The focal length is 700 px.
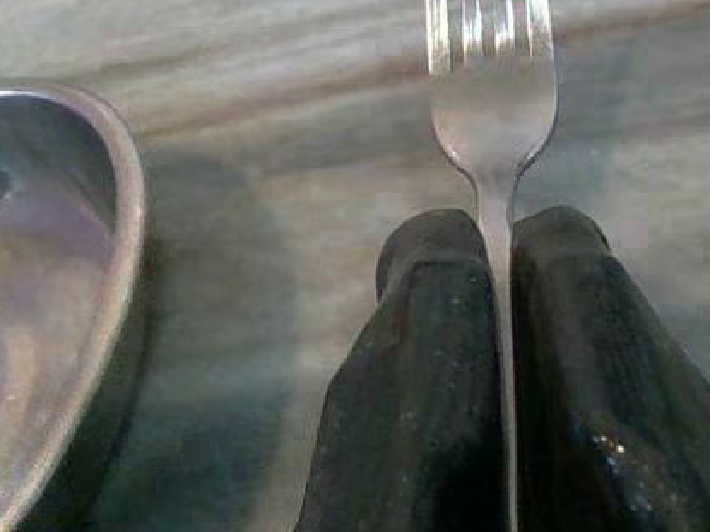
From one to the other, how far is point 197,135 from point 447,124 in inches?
2.63

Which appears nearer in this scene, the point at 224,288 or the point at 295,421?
the point at 295,421

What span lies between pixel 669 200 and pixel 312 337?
0.06 m

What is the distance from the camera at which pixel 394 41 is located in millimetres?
159

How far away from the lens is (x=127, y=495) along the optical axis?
112 mm

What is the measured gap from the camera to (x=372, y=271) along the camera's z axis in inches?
4.67

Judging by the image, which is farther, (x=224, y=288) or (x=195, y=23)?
(x=195, y=23)

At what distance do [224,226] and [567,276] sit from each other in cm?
7.9

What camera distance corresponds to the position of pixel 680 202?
0.342 ft

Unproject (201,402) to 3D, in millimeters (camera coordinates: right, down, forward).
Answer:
(-24, 22, 116)

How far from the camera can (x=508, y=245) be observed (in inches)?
4.29

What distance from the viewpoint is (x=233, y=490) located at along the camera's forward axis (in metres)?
0.10

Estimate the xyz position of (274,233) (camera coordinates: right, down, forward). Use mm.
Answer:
(-15, -6, 134)

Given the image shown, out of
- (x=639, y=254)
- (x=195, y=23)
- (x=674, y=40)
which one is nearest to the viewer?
(x=639, y=254)

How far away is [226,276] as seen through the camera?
13.1 cm

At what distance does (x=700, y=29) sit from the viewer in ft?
0.41

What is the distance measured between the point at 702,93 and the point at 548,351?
0.240 feet

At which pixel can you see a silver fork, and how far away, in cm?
[490, 86], 12.6 cm
